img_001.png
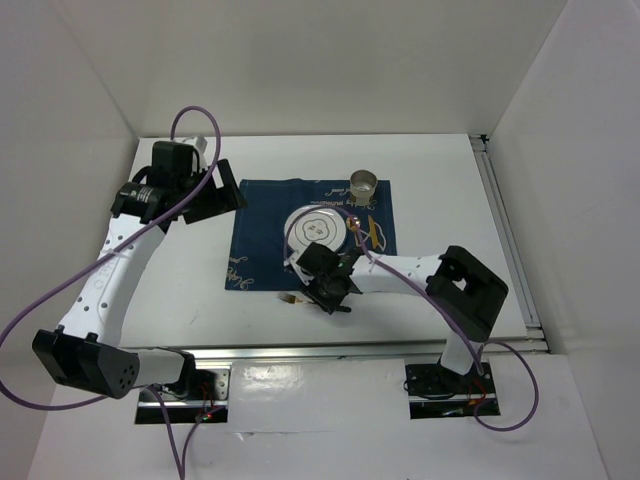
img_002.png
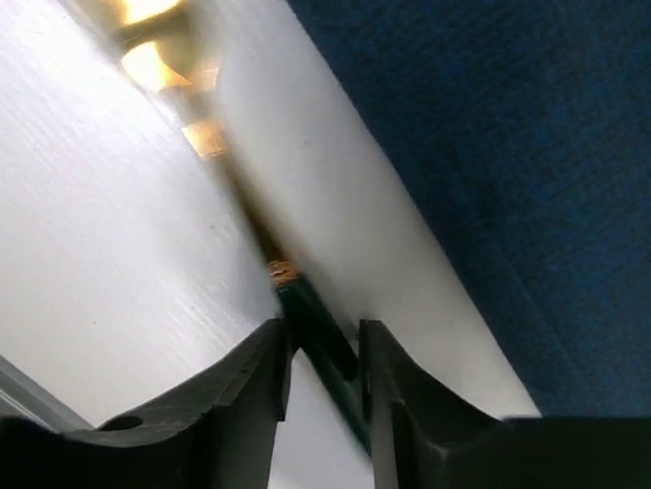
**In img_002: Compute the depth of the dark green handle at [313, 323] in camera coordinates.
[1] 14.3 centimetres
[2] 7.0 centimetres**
1

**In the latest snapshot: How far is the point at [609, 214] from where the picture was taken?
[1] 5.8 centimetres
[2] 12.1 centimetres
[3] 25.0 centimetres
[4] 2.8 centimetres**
2

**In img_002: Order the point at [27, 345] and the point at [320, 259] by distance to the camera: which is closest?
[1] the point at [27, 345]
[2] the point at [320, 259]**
2

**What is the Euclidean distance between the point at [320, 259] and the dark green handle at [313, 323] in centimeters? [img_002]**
2.0 centimetres.

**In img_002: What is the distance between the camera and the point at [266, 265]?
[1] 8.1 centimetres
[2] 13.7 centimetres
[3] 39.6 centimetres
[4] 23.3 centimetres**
2

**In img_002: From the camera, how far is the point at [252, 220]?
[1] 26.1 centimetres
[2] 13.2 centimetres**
2

